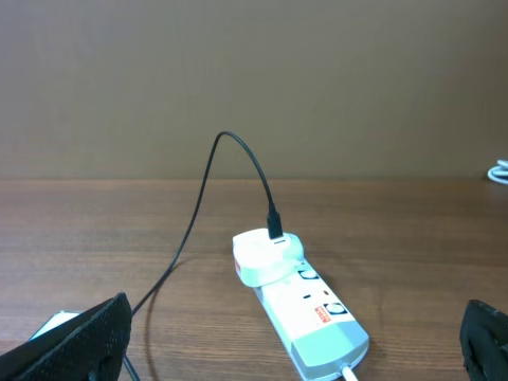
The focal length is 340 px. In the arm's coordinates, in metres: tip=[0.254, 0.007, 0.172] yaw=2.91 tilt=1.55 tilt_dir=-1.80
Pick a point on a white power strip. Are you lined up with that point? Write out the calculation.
White power strip: pixel (319, 329)
Where the gripper would land if lowered vertically: below the image
Error right in the image ≈ 0.016 m
Error up in the image ≈ 0.143 m
Image right, in the arm's axes = (cos(yaw), sin(yaw)) = (cos(2.91), sin(2.91)) = (-0.973, 0.230)
Image up, in the arm's axes = (-sin(yaw), cos(yaw)) = (-0.230, -0.973)
Move = error right × image right + error up × image up = 0.016 × (-0.973, 0.230) + 0.143 × (-0.230, -0.973) = (-0.048, -0.135) m
New position = tip + move = (0.254, 0.007) + (-0.048, -0.135) = (0.206, -0.128) m
Length of the move = √((-0.048)² + (-0.135)²) = 0.143 m
Lined up (within 0.02 m)? 0.143 ≥ 0.02, so no
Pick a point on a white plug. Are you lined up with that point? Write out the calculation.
White plug: pixel (268, 258)
Where the gripper would land if lowered vertically: below the image
Error right in the image ≈ -0.032 m
Error up in the image ≈ 0.206 m
Image right, in the arm's axes = (cos(yaw), sin(yaw)) = (cos(2.91), sin(2.91)) = (-0.973, 0.230)
Image up, in the arm's axes = (-sin(yaw), cos(yaw)) = (-0.230, -0.973)
Move = error right × image right + error up × image up = -0.032 × (-0.973, 0.230) + 0.206 × (-0.230, -0.973) = (-0.016, -0.208) m
New position = tip + move = (0.254, 0.007) + (-0.016, -0.208) = (0.238, -0.201) m
Length of the move = √((-0.016)² + (-0.208)²) = 0.209 m
Lined up (within 0.02 m)? 0.209 ≥ 0.02, so no
